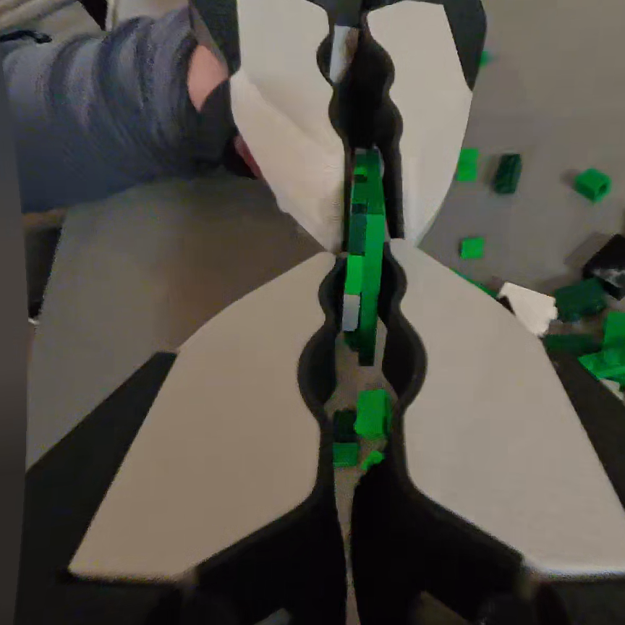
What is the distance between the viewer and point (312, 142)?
14.0cm

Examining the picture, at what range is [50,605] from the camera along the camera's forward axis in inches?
2.54

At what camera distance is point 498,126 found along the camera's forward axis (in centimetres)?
26.7

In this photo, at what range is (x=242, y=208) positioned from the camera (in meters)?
0.316

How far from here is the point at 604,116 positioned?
243 millimetres

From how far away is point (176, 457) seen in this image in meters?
0.079

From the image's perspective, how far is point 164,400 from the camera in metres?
0.088

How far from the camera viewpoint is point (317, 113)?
146 mm
